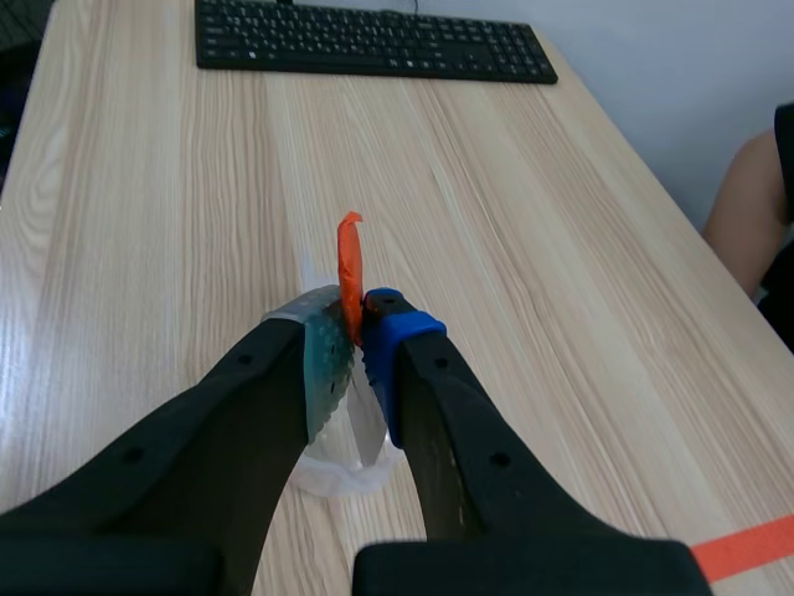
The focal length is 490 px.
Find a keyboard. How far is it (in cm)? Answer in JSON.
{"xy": [241, 34], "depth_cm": 50.5}
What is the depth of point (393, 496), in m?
0.28
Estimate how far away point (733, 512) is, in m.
0.31
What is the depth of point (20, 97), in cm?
75.8
